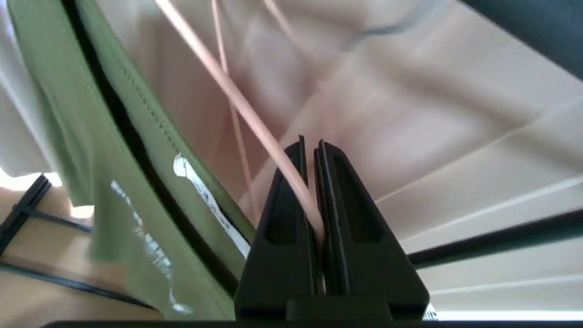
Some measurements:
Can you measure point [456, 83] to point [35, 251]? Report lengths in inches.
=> 43.9 inches
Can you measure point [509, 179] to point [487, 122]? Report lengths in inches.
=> 7.1 inches
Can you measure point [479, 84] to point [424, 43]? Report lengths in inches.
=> 3.7 inches
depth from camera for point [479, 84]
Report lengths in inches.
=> 14.2 inches
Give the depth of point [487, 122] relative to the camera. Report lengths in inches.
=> 16.4 inches
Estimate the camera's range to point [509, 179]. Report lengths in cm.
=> 52.7 centimeters
